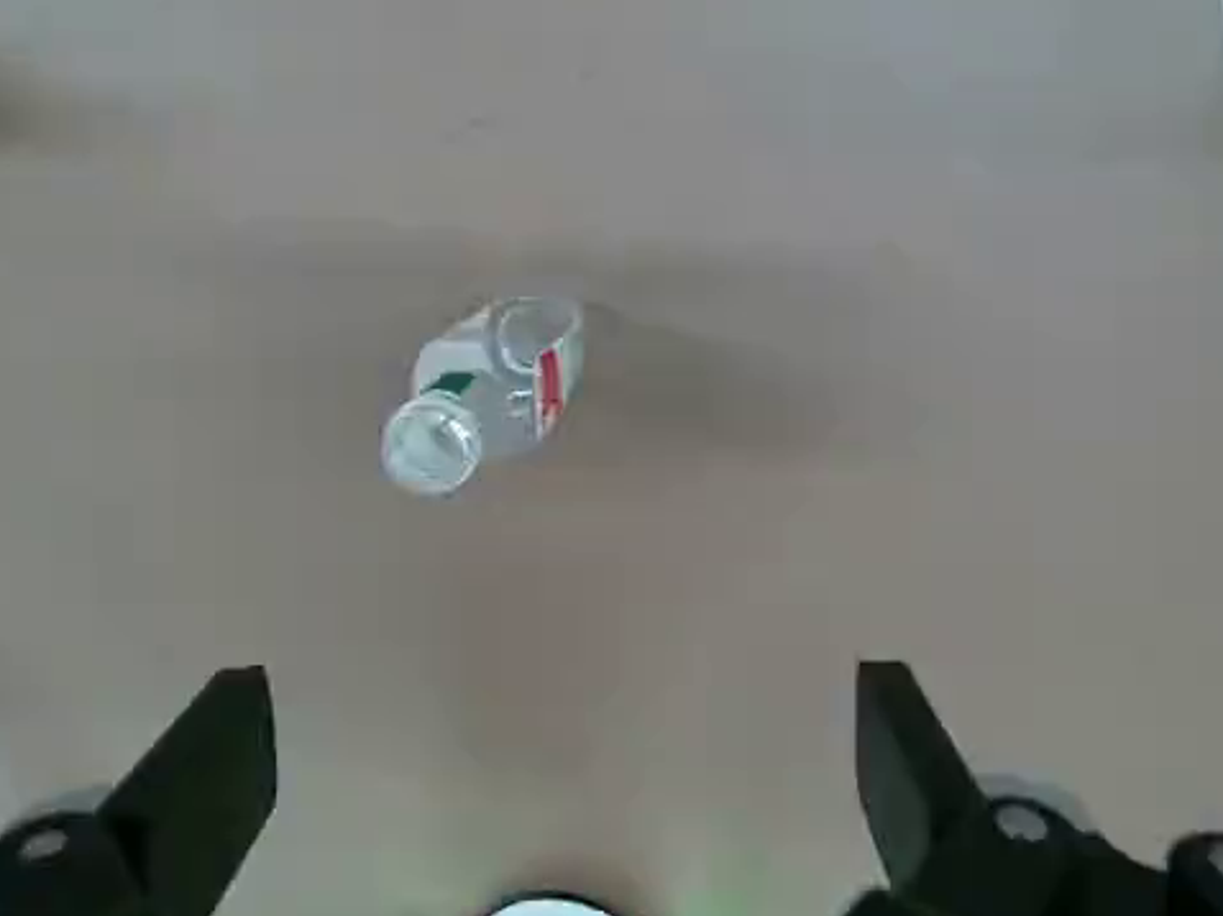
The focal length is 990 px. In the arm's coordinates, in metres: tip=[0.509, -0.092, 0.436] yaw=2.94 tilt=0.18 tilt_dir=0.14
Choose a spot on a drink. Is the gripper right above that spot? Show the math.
Drink: pixel (477, 395)
Where the gripper would land: (744, 285)
Offset right in the picture ≈ -0.109 m
Offset up in the picture ≈ -0.029 m
Picture right, in the arm's axes = (cos(yaw), sin(yaw)) = (cos(2.94), sin(2.94)) = (-0.980, 0.200)
Picture up, in the arm's axes = (-sin(yaw), cos(yaw)) = (-0.200, -0.980)
Move = offset right × picture right + offset up × picture up = -0.109 × (-0.980, 0.200) + (-0.029) × (-0.200, -0.980) = (0.113, 0.007) m
New position = tip + move = (0.509, -0.092) + (0.113, 0.007) = (0.622, -0.085) m
Length of the move = √(0.113² + 0.007²) = 0.113 m
Lined up (within 0.02 m)? 0.113 ≥ 0.02, so no
